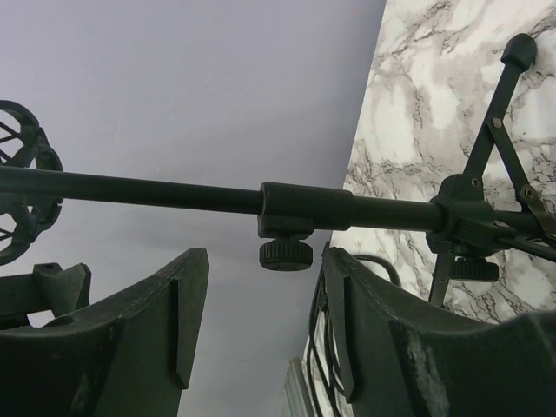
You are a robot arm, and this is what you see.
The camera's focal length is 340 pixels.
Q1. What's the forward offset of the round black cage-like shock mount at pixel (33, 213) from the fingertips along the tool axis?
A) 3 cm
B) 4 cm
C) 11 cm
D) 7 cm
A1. B) 4 cm

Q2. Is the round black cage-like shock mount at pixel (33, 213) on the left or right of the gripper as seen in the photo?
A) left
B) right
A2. A) left

